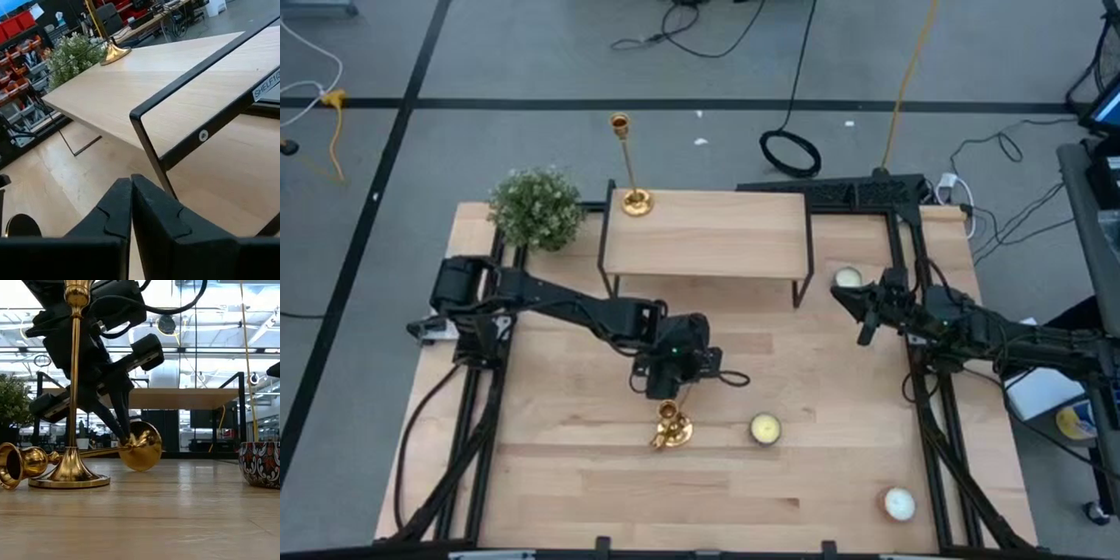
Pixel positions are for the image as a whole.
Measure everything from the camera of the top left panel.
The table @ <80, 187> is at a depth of 0.43 metres.
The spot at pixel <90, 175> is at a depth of 0.45 metres.
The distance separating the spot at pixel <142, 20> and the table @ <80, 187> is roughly 2.82 metres.
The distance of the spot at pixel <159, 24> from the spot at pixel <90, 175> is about 3.02 metres.
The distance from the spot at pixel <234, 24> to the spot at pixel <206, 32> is 0.34 metres.
